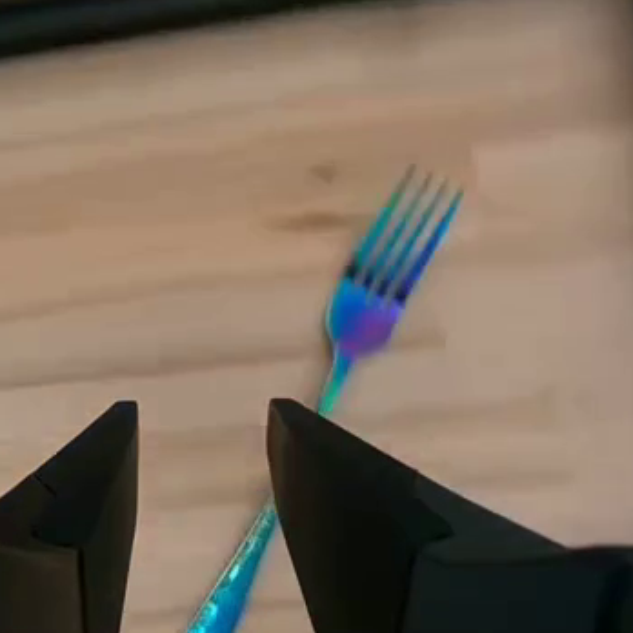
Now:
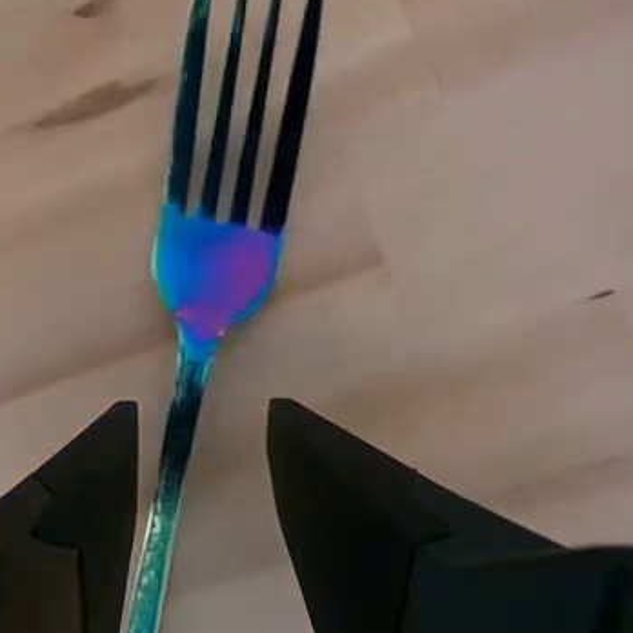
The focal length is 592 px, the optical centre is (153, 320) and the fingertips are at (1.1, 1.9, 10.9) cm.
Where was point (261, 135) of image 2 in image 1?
[406, 259]
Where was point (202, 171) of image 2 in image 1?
[367, 269]
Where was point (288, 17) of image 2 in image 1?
[440, 206]
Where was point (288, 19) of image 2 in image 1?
[440, 207]
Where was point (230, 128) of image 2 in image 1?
[390, 253]
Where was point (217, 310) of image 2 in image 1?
[356, 347]
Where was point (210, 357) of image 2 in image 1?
[348, 369]
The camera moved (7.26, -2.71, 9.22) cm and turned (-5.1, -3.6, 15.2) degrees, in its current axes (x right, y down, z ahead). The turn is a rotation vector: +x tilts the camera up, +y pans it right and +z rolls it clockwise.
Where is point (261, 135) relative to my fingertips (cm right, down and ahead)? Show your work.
Match in image 1: (406, 259)
Lens distortion: small
Corrected for the turn = (406, 259) rotated by (5.1, 3.6, -15.2) degrees = (423, 130)
Shift in x = 423 - 261 = 162 px
Pixels from centre = 423 - 153 = 270 px
Depth = (focal length * move right - pixels from centre * move ahead) / shift = (592 * 7.26 - 270 * 9.22) / 162 = (4297.92 - 2489.4) / 162 = 1808.52 / 162 = 11.2 cm
Right of the camera = (x - centre x) * depth / focal length = (261 - 153) * 11.2 / 592 = 2.0 cm
Down from the camera = (y - centre y) * depth / focal length = (135 - 320) * 11.2 / 592 = -3.5 cm
Offset = (right, down, depth) - fingertips = (2.0, -3.5, 11.2) - (1.1, 1.9, 10.9) = (0.9, -5.4, 0.3) cm
Would closing now pinch that exact spot? no
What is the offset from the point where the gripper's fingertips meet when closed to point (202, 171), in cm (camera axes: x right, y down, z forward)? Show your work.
Match in image 1: (367, 269)
Lens distortion: small
Corrected for the turn = (367, 269) rotated by (5.1, 3.6, -15.2) degrees = (384, 152)
Shift in x = 384 - 202 = 182 px
Pixels from centre = 384 - 153 = 231 px
Depth = (focal length * move right - pixels from centre * move ahead) / shift = (592 * 7.26 - 231 * 9.22) / 182 = (4297.92 - 2129.82) / 182 = 2168.1 / 182 = 11.9 cm
Right of the camera = (x - centre x) * depth / focal length = (202 - 153) * 11.9 / 592 = 1.0 cm
Down from the camera = (y - centre y) * depth / focal length = (171 - 320) * 11.9 / 592 = -3.0 cm
Offset = (right, down, depth) - fingertips = (1.0, -3.0, 11.9) - (1.1, 1.9, 10.9) = (-0.1, -4.9, 1.0) cm
Would closing now pinch that exact spot? no
